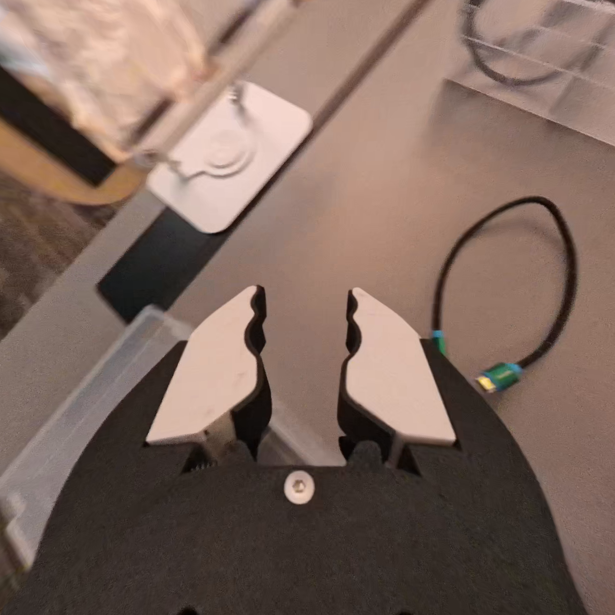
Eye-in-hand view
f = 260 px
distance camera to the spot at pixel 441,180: 31.4 centimetres.
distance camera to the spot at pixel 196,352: 8.6 centimetres.
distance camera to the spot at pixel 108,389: 25.2 centimetres.
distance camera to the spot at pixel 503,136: 31.1 centimetres.
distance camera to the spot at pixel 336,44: 38.4 centimetres.
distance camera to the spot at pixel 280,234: 33.8 centimetres.
